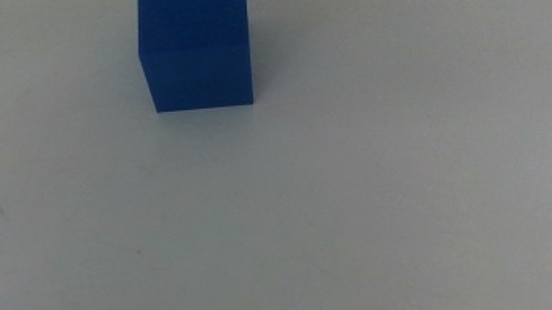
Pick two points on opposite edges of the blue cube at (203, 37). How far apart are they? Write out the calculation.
Real span ≈ 4.8 cm
Opposite edges: (139, 42), (248, 35)
Span in the image = √((248 − 139)² + (42 − 35)²) = 109 px
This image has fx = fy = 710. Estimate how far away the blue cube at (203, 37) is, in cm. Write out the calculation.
Depth = focal length × real span / span in the image = 710 × 4.8 / 109 = 31.3 cm
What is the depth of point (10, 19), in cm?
39.7
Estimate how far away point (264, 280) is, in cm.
32.3
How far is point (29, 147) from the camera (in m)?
0.365
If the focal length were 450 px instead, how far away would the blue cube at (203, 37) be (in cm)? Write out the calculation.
Depth = focal length × real span / span in the image = 450 × 4.8 / 109 = 19.8 cm
